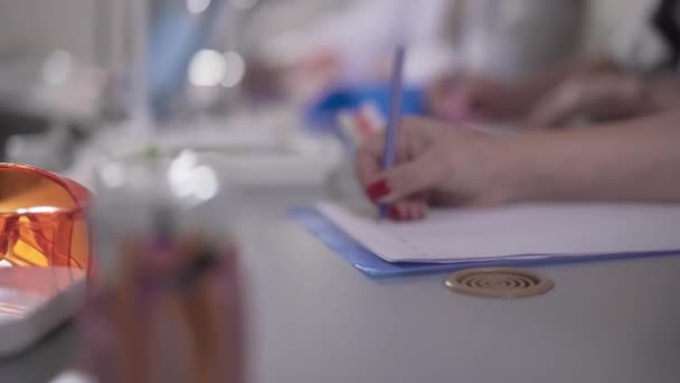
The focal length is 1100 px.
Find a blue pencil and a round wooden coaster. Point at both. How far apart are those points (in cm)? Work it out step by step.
Blue pencil: at (393, 115), depth: about 84.2 cm
Round wooden coaster: at (499, 283), depth: about 69.9 cm
Difference in the image plane: about 13.2 cm
Depth difference = 84.2 - 69.9 = 14.3 cm
Total distance = sqrt(difference in the image plane^2 + depth difference^2) = sqrt(13.2^2 + 14.3^2) = 19.5 cm
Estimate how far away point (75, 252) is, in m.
0.64
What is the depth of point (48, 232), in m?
0.65
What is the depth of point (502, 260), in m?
0.73
